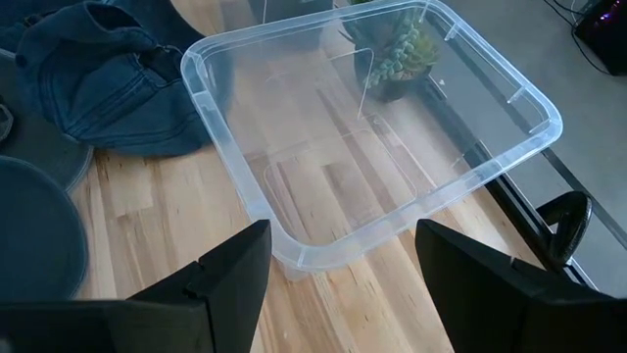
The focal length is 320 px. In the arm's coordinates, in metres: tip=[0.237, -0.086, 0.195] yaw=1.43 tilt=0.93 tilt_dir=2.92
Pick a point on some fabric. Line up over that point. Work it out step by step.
Fabric: at (103, 86)
Spot straight below the gripper: (304, 320)
Error right in the image ~ -0.205 m
Error up in the image ~ 0.189 m
Image right, in the arm's axes = (cos(yaw), sin(yaw)) = (cos(1.43), sin(1.43)) = (0.140, 0.990)
Image up, in the arm's axes = (-sin(yaw), cos(yaw)) = (-0.990, 0.140)
Move = error right * image right + error up * image up = -0.205 * (0.140, 0.990) + 0.189 * (-0.990, 0.140) = (-0.216, -0.176) m
Goal = tip + move = (0.237, -0.086) + (-0.216, -0.176) = (0.021, -0.262) m
Distance to move = sqrt((-0.216)**2 + (-0.176)**2) = 0.279 m
Already lined up (within 0.02 m)? 0.279 >= 0.02, so no
